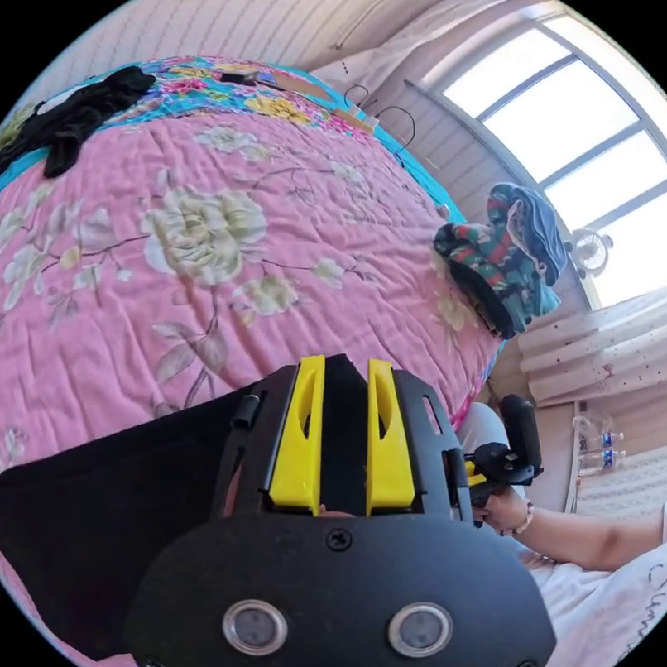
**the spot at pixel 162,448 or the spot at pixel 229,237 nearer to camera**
The spot at pixel 162,448 is closer.

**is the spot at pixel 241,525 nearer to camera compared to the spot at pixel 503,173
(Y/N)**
Y

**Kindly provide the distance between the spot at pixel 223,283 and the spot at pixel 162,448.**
The distance is about 20.8 centimetres.

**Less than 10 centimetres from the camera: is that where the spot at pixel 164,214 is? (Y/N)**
N

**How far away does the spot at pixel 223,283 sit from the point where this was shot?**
28.6 centimetres, roughly.

